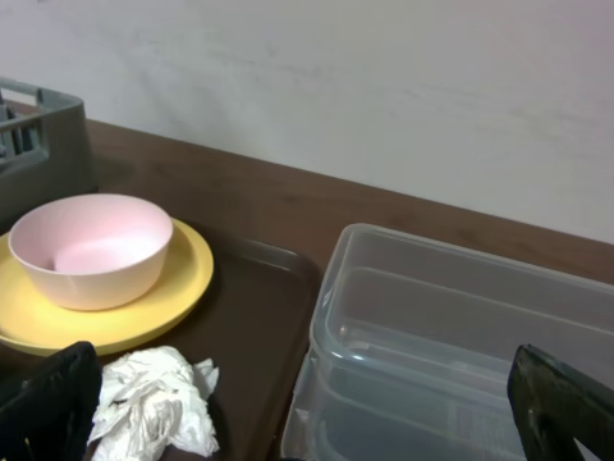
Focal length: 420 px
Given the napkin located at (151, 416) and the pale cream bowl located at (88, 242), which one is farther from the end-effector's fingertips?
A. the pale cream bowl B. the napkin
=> A.
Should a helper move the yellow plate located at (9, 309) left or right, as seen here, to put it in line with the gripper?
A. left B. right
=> B.
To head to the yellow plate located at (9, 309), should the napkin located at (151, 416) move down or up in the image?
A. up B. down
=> A.
